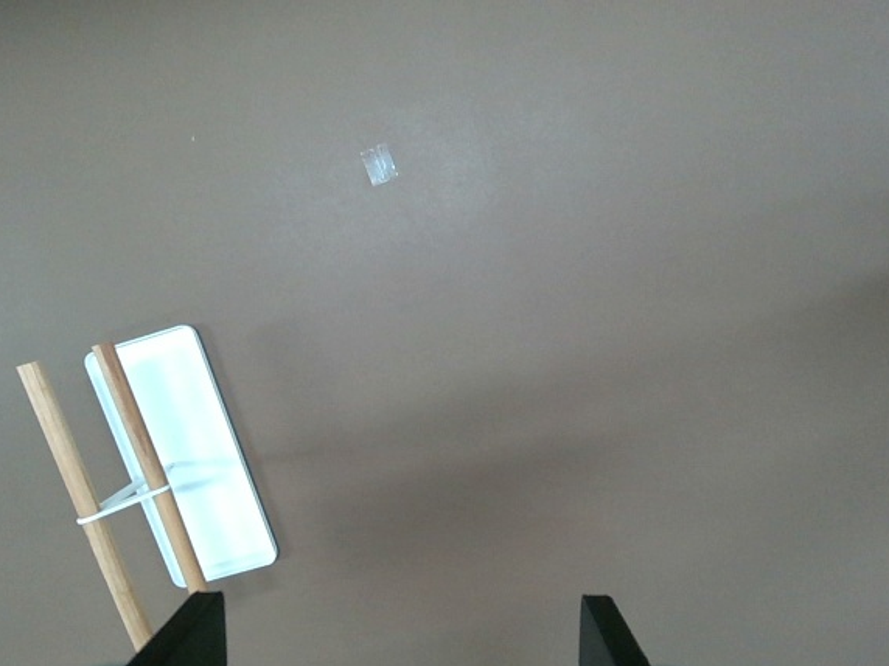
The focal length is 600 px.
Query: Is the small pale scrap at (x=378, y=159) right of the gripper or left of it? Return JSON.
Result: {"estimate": "left"}
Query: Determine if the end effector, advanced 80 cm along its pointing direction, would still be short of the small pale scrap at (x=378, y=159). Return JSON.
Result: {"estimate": false}
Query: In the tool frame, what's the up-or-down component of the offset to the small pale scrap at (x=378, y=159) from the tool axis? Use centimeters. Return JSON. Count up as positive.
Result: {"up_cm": 22}
